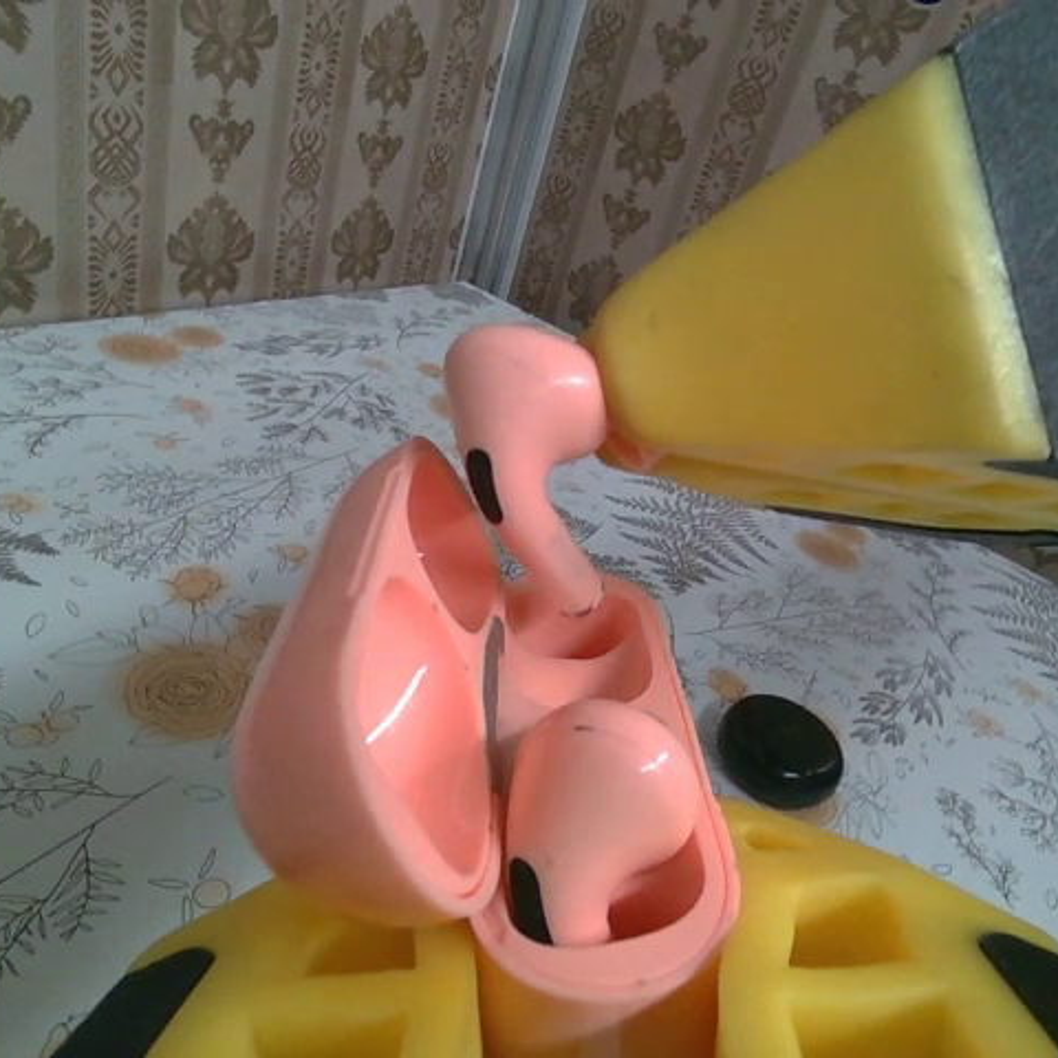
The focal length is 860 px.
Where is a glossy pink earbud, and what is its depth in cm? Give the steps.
Location: (523, 386)
Endpoints: (525, 327), (525, 567)
Apparent size = 567 − 327 = 240 px
Actual size ≈ 2.4 cm
Depth = focal length × actual size ÷ apparent size = 860 × 2.4 ÷ 240 = 8.6 cm
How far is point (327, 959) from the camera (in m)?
0.065
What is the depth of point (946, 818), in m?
0.343
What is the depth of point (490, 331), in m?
0.083
